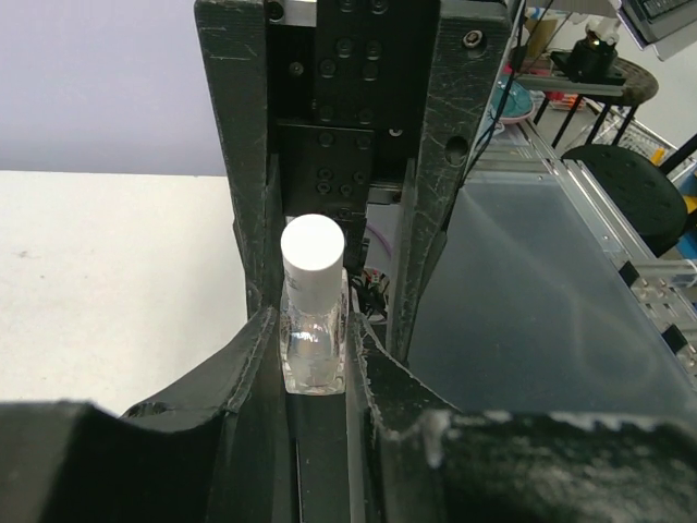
I'd like the distance from the camera to the spot at [96, 455].

Approx. 3.2 centimeters.

what depth is the spot at [430, 256] at

Approx. 16.7 centimeters.

What's the as-the-crow-flies distance from the spot at [667, 415] to the spot at [159, 455]?

Approx. 69.2 centimeters.

What's the depth to the spot at [159, 455]?

Approx. 3.5 centimeters.

With the spot at [115, 235] as zero, what's the depth of the spot at [651, 242]?

Approx. 32.6 centimeters.

camera-to-spot at [510, 235] minus camera-to-spot at [667, 415]?

Approx. 19.3 centimeters.

